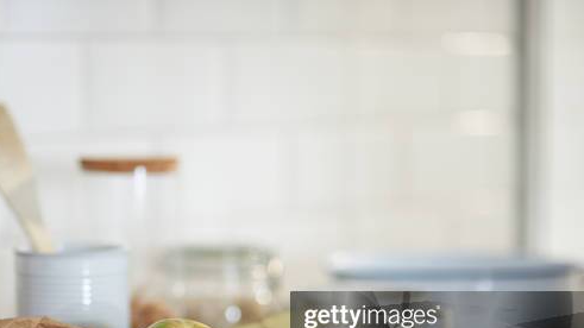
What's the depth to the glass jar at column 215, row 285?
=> 5.5 ft.
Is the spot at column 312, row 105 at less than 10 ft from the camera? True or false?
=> True.
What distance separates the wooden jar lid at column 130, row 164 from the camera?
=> 5.1 ft.
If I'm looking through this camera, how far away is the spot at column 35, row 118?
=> 5.6 ft.
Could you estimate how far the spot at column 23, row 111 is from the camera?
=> 5.5 ft.
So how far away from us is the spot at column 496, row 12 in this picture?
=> 7.3 ft.
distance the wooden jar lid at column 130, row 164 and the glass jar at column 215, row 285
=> 0.6 ft.
